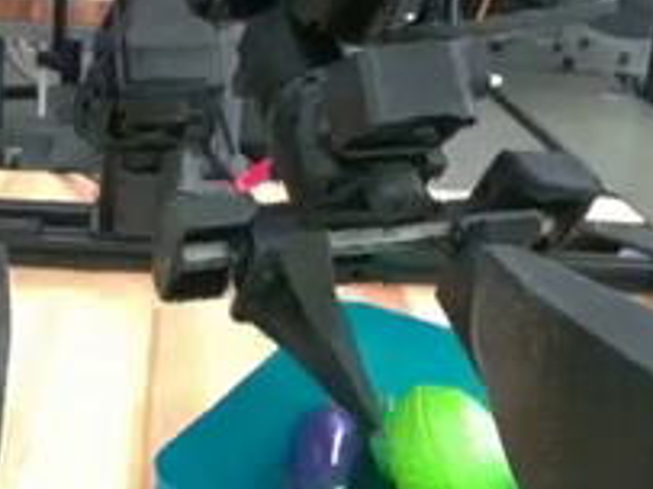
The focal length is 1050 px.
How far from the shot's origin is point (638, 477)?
0.279ft

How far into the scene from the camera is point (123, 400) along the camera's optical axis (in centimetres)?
54.9

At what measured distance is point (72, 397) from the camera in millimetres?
546

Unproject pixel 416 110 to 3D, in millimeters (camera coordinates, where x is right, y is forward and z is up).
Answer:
(34, 410, 52)

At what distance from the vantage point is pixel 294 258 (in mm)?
405

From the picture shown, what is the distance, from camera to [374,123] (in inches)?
16.04

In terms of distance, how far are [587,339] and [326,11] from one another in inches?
14.91

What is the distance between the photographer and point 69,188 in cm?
77.5

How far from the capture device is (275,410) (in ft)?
1.576

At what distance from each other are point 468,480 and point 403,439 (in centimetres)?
3.0

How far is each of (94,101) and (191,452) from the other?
328mm

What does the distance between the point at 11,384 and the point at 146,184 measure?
180mm

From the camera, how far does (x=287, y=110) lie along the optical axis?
17.76 inches

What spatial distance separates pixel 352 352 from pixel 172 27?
30.8 centimetres

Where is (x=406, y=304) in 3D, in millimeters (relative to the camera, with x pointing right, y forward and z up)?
(48, 690, -36)

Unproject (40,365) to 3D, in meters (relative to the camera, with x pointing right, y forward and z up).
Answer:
(-0.157, 0.572, -0.066)

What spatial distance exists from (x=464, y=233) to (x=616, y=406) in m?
0.367

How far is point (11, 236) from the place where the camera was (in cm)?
68.0
